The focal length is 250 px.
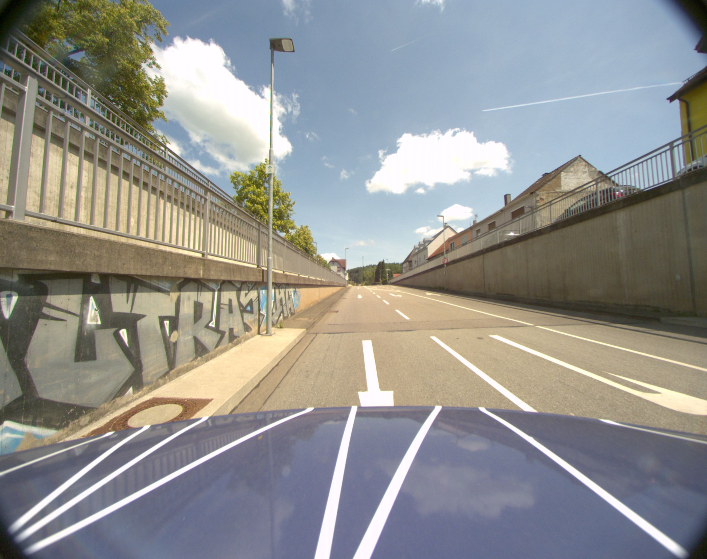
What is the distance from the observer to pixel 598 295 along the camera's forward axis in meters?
10.3

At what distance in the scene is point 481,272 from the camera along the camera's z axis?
1998cm

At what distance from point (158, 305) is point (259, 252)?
3.76 m

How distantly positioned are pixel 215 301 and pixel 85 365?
2268 mm

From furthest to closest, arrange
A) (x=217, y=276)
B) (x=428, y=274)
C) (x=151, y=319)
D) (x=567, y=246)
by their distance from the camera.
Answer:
1. (x=428, y=274)
2. (x=567, y=246)
3. (x=217, y=276)
4. (x=151, y=319)

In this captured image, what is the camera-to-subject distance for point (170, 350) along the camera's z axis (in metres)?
3.52

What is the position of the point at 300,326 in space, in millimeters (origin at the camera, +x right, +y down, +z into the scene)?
(-1866, 1516, 8489)

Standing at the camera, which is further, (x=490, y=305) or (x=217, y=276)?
(x=490, y=305)

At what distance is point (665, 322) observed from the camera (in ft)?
24.3

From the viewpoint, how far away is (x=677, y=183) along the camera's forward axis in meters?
7.84

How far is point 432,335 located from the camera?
7.32 meters

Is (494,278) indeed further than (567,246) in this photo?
Yes

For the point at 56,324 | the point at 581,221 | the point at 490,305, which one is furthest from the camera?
the point at 490,305

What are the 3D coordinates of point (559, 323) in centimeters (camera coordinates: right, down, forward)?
(686, 139, 835)

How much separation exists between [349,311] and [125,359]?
10.8 meters

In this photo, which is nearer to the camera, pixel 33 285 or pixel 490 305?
pixel 33 285

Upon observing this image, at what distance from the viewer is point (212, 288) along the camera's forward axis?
14.3 feet

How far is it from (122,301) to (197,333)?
143cm

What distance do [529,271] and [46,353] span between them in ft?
58.0

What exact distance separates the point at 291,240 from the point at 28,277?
35650 mm

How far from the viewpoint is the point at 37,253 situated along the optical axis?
198 cm

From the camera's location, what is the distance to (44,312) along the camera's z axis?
211cm

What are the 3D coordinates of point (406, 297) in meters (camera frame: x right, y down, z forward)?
(4.51, 1.32, 21.79)
